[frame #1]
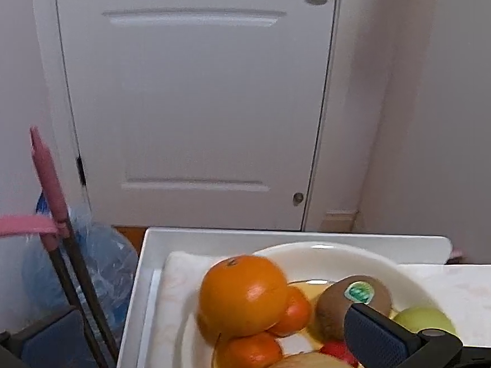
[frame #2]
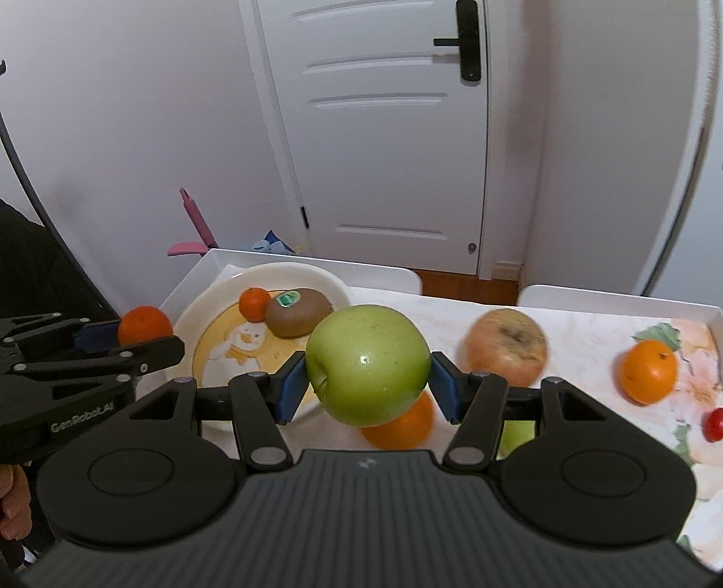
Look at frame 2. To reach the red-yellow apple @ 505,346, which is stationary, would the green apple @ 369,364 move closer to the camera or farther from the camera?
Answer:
farther
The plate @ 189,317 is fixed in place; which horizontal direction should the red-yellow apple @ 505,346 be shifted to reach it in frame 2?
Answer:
left
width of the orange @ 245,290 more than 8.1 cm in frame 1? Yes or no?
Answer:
No.
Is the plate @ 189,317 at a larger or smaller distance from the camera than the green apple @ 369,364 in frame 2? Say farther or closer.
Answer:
farther
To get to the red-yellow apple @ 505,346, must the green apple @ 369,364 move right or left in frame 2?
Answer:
right
